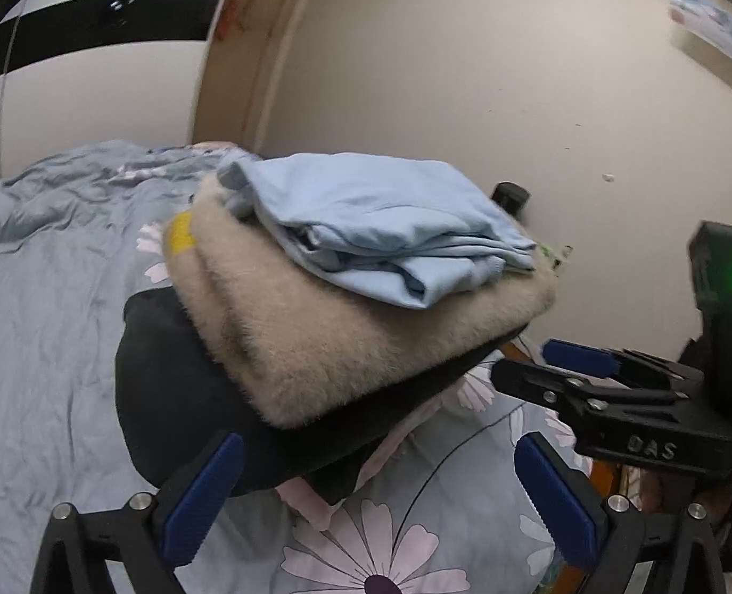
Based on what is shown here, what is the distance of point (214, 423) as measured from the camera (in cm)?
15.2

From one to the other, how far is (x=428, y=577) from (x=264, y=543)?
0.197m

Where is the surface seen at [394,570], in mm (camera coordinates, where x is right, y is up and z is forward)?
(31, -309, 274)

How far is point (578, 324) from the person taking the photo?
47.72 inches

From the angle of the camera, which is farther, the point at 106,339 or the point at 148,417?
the point at 106,339

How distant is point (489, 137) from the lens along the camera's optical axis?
127.7 cm

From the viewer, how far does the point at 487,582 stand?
27.3cm

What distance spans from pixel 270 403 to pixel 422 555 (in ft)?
1.079

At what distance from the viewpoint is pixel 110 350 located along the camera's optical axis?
1.140 ft

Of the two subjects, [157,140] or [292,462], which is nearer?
[292,462]

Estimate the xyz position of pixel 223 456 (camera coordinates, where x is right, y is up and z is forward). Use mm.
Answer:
(-49, -53, 93)

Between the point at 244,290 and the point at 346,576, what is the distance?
0.328 metres

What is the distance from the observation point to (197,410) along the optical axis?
0.503 ft

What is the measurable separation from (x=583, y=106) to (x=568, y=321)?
37.76 inches

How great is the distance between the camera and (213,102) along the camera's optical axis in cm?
185.8

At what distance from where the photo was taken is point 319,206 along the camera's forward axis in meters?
0.167

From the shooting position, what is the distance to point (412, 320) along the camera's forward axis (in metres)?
0.172

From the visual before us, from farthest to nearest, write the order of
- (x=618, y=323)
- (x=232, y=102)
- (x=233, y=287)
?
(x=232, y=102), (x=618, y=323), (x=233, y=287)

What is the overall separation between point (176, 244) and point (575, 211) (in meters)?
1.395

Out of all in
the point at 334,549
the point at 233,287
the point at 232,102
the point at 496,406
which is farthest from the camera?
the point at 232,102

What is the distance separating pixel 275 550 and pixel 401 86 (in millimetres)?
1875

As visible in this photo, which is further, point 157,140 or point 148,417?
point 157,140

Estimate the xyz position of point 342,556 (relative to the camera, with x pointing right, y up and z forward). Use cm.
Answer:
(-2.8, -28.3, 27.5)
